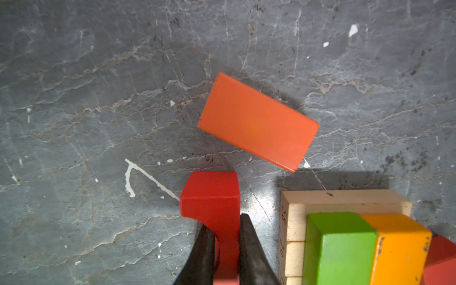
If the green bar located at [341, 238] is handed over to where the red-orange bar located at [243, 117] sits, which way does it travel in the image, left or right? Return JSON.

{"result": "left"}

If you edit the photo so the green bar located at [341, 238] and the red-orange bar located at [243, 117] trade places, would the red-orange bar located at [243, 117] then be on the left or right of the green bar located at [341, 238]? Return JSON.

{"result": "right"}

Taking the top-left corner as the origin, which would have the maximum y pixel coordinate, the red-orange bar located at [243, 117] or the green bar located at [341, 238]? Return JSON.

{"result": "the green bar"}

